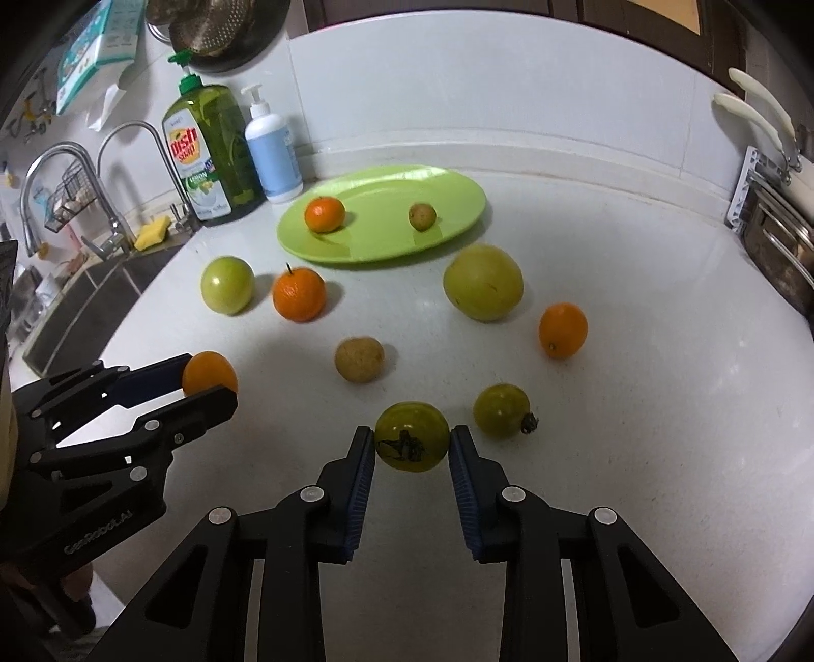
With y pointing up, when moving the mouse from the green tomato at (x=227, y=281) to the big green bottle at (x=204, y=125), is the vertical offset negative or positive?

positive

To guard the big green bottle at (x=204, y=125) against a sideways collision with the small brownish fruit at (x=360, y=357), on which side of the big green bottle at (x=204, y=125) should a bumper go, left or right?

right

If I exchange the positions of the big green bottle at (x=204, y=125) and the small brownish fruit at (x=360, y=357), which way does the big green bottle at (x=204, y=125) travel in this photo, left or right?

right

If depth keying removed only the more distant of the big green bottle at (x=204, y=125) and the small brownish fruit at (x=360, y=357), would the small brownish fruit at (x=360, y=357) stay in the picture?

yes

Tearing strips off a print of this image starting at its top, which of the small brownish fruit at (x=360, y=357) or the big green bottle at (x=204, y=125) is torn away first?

the big green bottle

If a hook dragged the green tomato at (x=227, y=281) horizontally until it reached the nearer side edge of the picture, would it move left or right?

left

